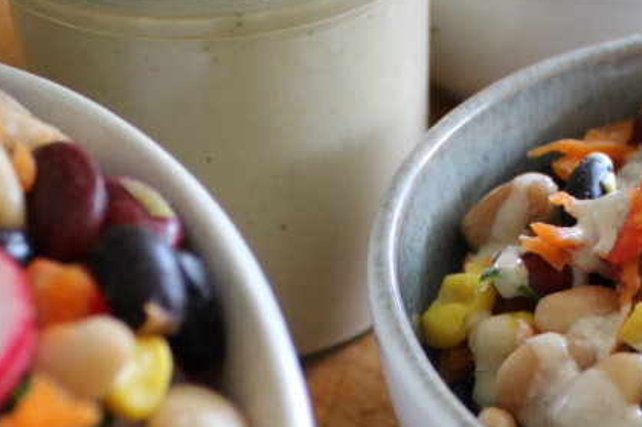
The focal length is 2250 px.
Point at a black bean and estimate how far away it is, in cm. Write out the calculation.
Pixel: (200, 321)
Edges: (194, 253), (202, 375)
Size in the image = √((202 - 194)² + (375 - 253)²) = 122 px
Real size ≈ 1.3 cm
Distance = focal length × real size / size in the image = 2250 × 1.3 / 122 = 24.0 cm
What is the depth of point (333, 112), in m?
0.294
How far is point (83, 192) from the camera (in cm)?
22.9
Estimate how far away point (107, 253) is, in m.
0.226
